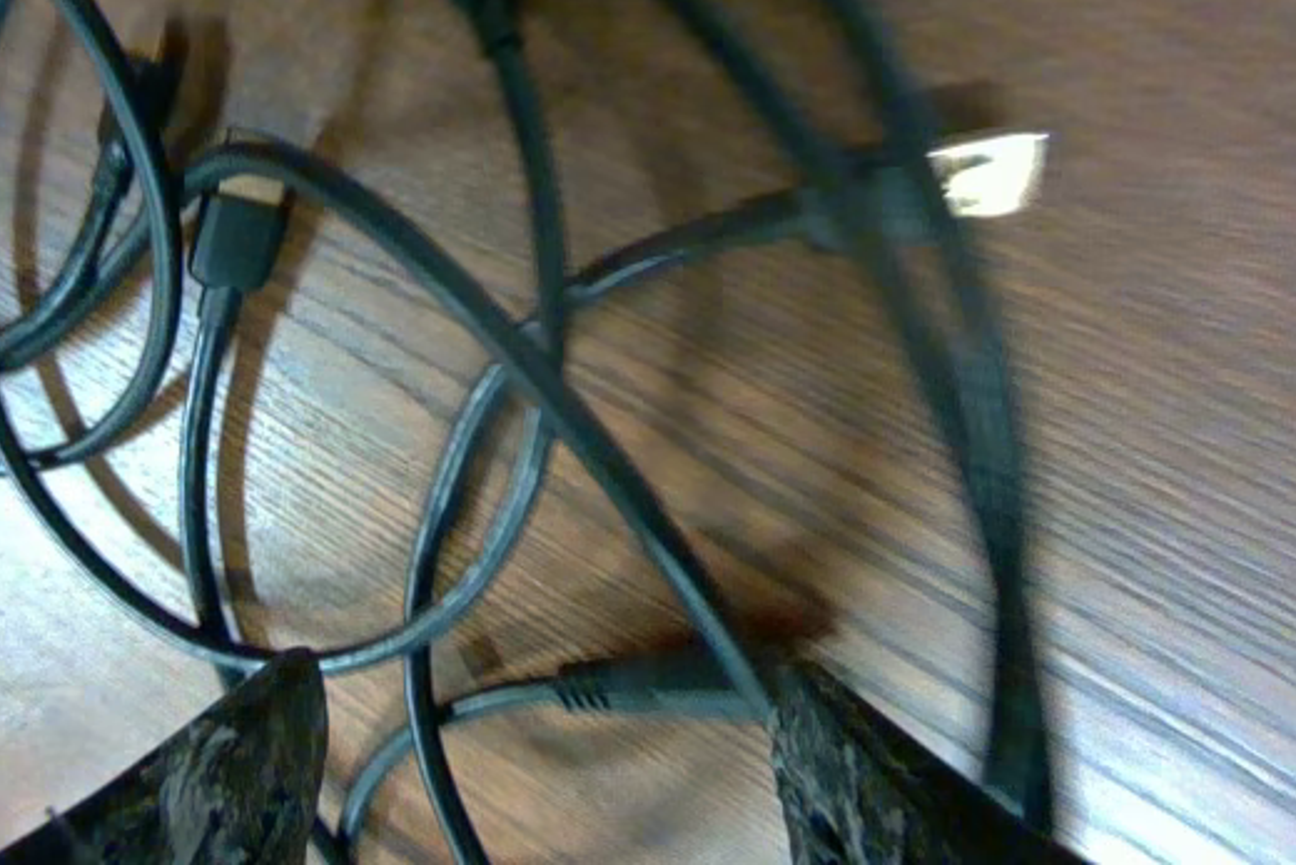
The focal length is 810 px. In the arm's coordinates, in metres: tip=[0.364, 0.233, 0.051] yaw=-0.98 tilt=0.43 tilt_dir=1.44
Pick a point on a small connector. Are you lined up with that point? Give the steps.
Small connector: at (245, 213)
Where the gripper would land: (661, 554)
Offset right in the image: about -0.085 m
Offset up in the image: about 0.063 m
Image right, in the arm's axes = (cos(yaw), sin(yaw)) = (cos(-0.98), sin(-0.98)) = (0.557, -0.830)
Image up, in the arm's axes = (-sin(yaw), cos(yaw)) = (0.830, 0.557)
Move = offset right * image right + offset up * image up = -0.085 * (0.557, -0.830) + 0.063 * (0.830, 0.557) = (0.005, 0.106) m
Target = tip + move = (0.364, 0.233) + (0.005, 0.106) = (0.369, 0.339) m
Length of the move = sqrt(0.005^2 + 0.106^2) = 0.106 m
Lined up (within 0.02 m)? 0.106 >= 0.02, so no
